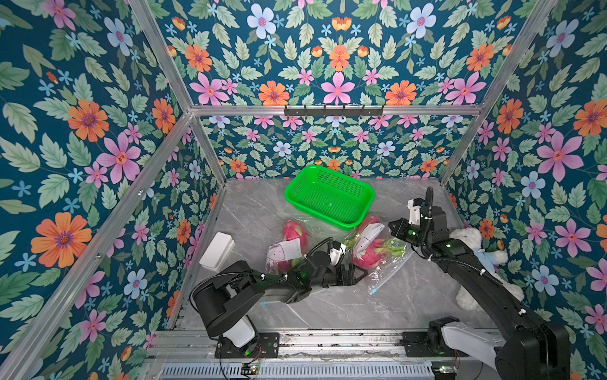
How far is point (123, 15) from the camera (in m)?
0.657
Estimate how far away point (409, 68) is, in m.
0.835
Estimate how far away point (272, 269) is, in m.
0.849
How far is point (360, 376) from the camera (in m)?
0.701
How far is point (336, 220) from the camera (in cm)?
95.3
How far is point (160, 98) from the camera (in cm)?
80.3
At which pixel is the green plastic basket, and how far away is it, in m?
(334, 194), 1.155 m
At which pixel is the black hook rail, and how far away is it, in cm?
(305, 112), 93.5 cm
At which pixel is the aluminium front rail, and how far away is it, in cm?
(166, 356), 73.6 cm
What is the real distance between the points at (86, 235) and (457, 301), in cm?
110.2
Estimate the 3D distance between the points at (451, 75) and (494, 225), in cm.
59.8
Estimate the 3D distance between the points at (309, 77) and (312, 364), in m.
0.974
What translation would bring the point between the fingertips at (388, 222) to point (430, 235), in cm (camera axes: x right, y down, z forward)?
5.1, 1.4, -21.0
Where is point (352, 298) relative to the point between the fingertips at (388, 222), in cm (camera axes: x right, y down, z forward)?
-12.4, 28.0, 2.6
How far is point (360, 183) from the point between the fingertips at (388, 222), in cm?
31.6
